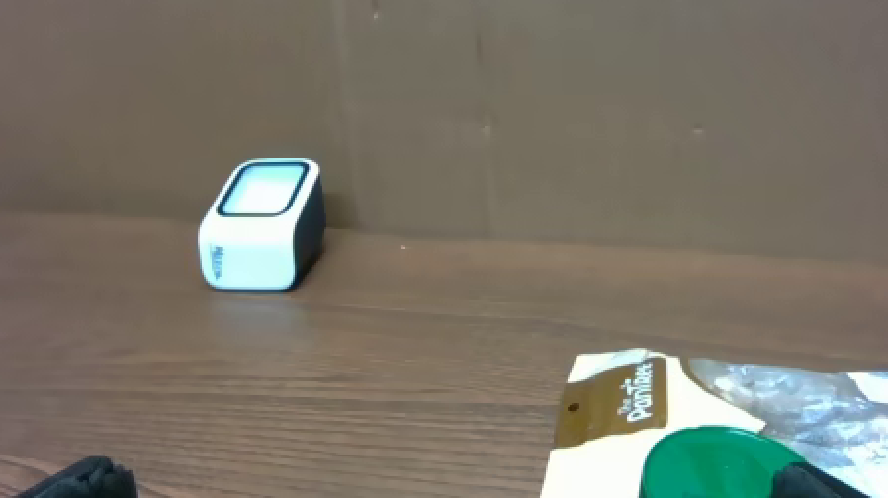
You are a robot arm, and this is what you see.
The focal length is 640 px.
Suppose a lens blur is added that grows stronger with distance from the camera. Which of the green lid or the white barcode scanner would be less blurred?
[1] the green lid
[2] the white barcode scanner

[1] the green lid

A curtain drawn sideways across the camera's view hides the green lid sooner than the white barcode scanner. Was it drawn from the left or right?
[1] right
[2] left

[1] right

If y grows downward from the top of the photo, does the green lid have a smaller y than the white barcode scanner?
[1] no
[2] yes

[1] no

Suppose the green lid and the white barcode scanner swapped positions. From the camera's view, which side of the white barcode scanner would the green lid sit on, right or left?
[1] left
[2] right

[1] left

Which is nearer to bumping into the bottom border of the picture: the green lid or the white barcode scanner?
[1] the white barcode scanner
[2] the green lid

[2] the green lid

